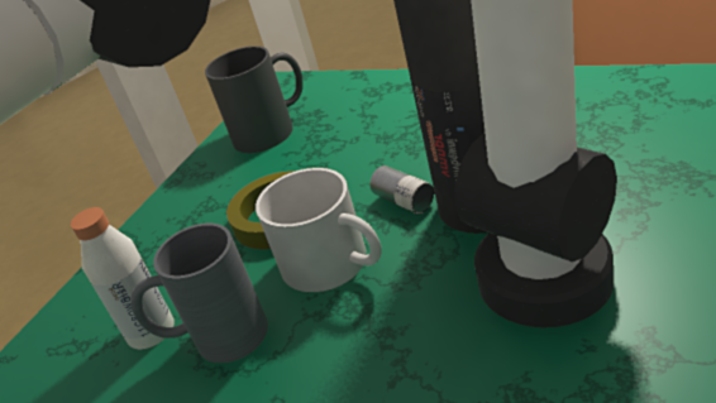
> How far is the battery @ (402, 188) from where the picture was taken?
72.4 centimeters.
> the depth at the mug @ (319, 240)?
64.0 centimeters.
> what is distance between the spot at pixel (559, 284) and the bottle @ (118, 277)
36.9 centimeters.
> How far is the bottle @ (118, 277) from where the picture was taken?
61.4 centimeters.
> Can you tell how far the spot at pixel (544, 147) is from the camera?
50.8 centimeters.
